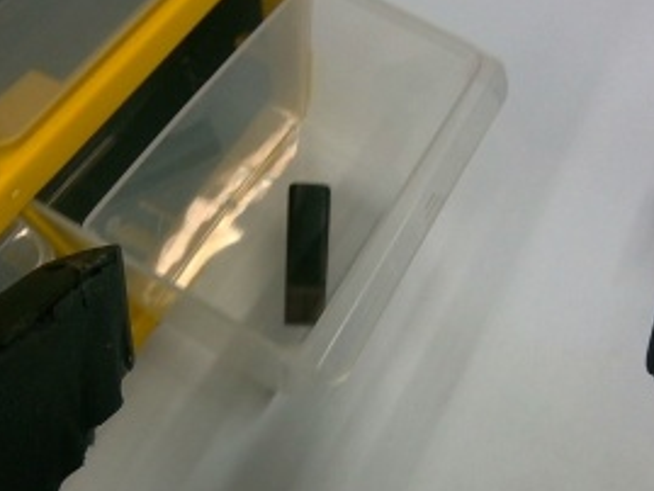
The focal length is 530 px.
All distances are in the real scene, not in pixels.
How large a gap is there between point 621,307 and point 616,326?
1.0cm

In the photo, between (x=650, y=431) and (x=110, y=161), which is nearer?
(x=110, y=161)

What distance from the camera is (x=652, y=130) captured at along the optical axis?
0.941 feet

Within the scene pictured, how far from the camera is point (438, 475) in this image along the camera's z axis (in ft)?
0.694

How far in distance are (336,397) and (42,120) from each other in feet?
0.498

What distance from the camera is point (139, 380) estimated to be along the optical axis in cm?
22.2

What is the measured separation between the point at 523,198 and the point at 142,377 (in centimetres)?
20.0

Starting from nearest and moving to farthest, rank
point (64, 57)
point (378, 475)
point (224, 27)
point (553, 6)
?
point (64, 57), point (224, 27), point (378, 475), point (553, 6)

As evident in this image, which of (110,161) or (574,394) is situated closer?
(110,161)

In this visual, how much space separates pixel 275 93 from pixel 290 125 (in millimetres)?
51

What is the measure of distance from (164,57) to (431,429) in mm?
174

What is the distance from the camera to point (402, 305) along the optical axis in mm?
241

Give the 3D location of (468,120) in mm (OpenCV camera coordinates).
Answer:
(43, -38, 160)

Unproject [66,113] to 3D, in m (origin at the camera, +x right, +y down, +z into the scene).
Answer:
(-0.065, -0.033, 0.134)

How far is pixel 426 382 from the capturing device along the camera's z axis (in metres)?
0.227

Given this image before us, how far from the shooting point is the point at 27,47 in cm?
13.8

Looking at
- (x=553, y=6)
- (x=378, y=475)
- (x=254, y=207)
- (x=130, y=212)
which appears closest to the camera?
(x=130, y=212)

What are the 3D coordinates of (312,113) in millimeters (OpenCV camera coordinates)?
(-7, -64, 256)

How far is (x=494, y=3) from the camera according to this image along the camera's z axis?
323 millimetres

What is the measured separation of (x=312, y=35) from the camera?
0.658ft

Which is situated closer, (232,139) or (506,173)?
(232,139)

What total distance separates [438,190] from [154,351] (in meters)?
0.144

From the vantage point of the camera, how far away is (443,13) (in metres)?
0.317
